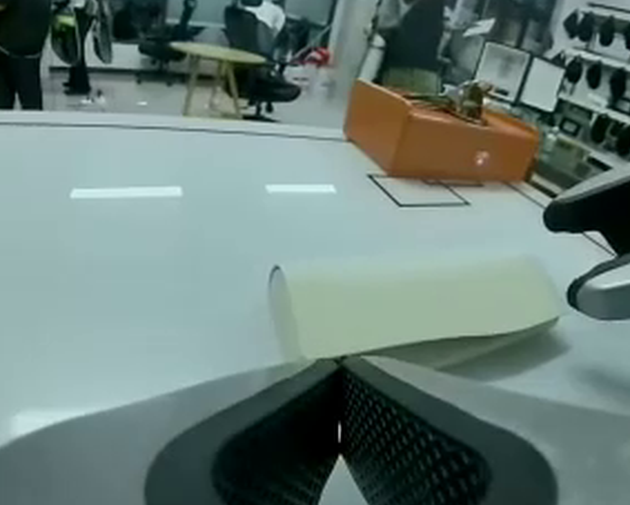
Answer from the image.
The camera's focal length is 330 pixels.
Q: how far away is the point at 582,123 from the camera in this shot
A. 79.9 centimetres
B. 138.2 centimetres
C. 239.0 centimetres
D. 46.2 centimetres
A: C
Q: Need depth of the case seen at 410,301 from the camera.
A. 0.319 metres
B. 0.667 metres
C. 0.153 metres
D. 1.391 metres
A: C
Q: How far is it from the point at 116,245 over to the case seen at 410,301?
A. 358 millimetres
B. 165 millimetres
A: B
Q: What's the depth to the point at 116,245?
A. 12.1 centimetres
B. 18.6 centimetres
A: B
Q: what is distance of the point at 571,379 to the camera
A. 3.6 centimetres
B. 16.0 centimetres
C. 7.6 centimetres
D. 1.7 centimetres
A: B
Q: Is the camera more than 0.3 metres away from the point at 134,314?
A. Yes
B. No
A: B
